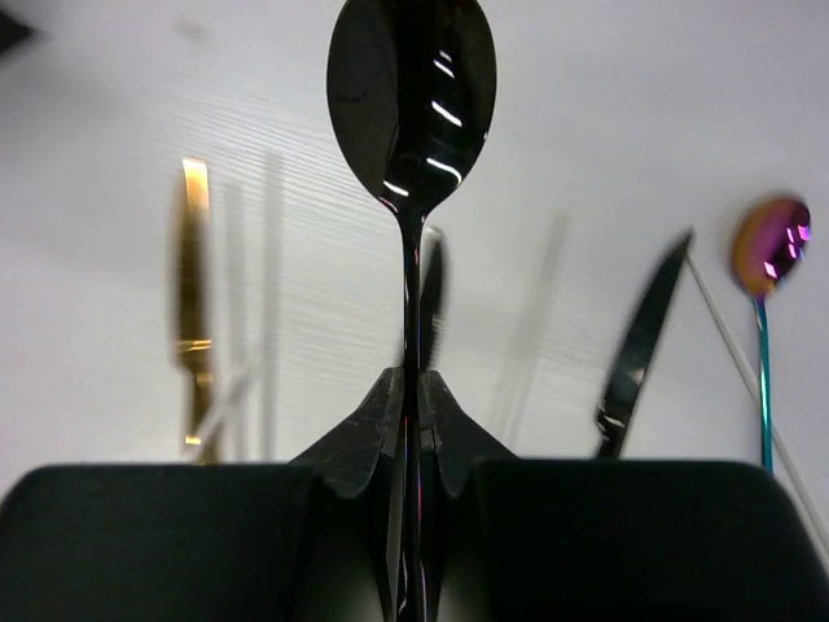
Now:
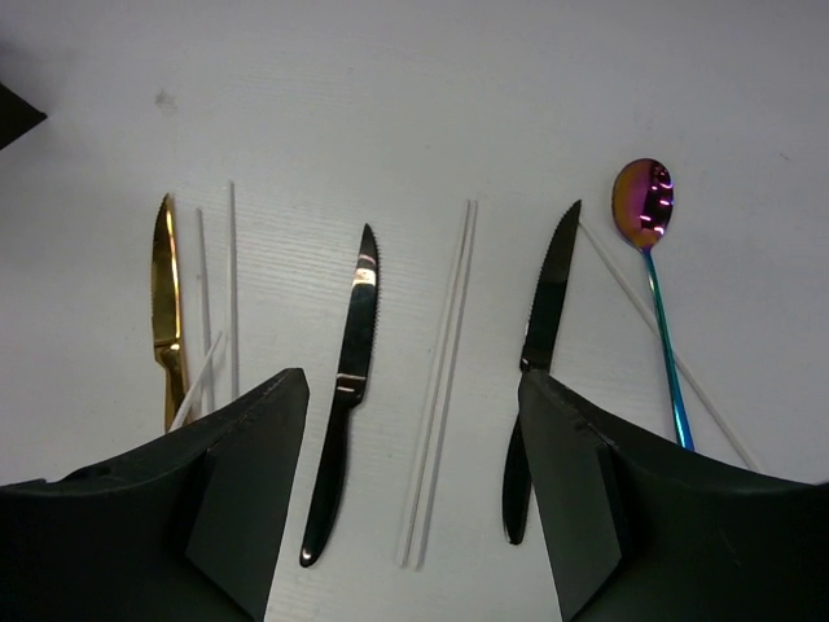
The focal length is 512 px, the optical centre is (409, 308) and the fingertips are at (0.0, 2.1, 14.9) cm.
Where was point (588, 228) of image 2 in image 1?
[696, 264]
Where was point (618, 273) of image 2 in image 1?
[723, 323]
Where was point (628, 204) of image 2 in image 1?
[753, 246]
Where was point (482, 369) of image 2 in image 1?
[553, 417]
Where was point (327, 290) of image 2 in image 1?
[381, 306]
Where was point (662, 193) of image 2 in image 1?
[798, 242]
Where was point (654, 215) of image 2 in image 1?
[778, 263]
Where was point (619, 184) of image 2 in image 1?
[748, 223]
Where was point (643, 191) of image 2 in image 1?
[775, 237]
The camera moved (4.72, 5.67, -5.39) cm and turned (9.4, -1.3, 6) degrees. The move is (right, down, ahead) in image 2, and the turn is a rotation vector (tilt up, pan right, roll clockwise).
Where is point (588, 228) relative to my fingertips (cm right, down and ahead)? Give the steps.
Match in image 1: (696, 264)
Lens distortion: small
Corrected for the turn = (696, 264) rotated by (-9.4, 1.3, -6) degrees = (708, 317)
Parallax in x = 708 − 588 = 120 px
Pixels from centre = 708 − 409 = 299 px
Depth = (focal length × move right − pixels from centre × move ahead) ÷ parallax = (512 × 4.72 − 299 × (-5.39)) ÷ 120 = (2416.64 − (-1611.61)) ÷ 120 = 4028.25 ÷ 120 = 33.6 cm
Right of the camera = (x − centre x) × depth ÷ focal length = (588 − 409) × 33.6 ÷ 512 = 11.7 cm
Down from the camera = (y − centre y) × depth ÷ focal length = (228 − 308) × 33.6 ÷ 512 = -5.2 cm
Offset = (right, down, depth) − fingertips = (11.7, -5.2, 33.6) − (0.0, 2.1, 14.9) = (11.7, -7.3, 18.7) cm
Is that point where the fingertips would close? no
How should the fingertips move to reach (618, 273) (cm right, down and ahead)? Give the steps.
Match in image 1: (723, 323)
Lens distortion: small
Corrected for the turn = (723, 323) rotated by (-9.4, 1.3, -6) degrees = (748, 374)
Parallax in x = 748 − 618 = 130 px
Pixels from centre = 748 − 409 = 339 px
Depth = (focal length × move right − pixels from centre × move ahead) ÷ parallax = (512 × 4.72 − 339 × (-5.39)) ÷ 130 = (2416.64 − (-1827.21)) ÷ 130 = 4243.85 ÷ 130 = 32.6 cm
Right of the camera = (x − centre x) × depth ÷ focal length = (618 − 409) × 32.6 ÷ 512 = 13.3 cm
Down from the camera = (y − centre y) × depth ÷ focal length = (273 − 308) × 32.6 ÷ 512 = -2.2 cm
Offset = (right, down, depth) − fingertips = (13.3, -2.2, 32.6) − (0.0, 2.1, 14.9) = (13.3, -4.3, 17.7) cm
Is that point where the fingertips would close? no
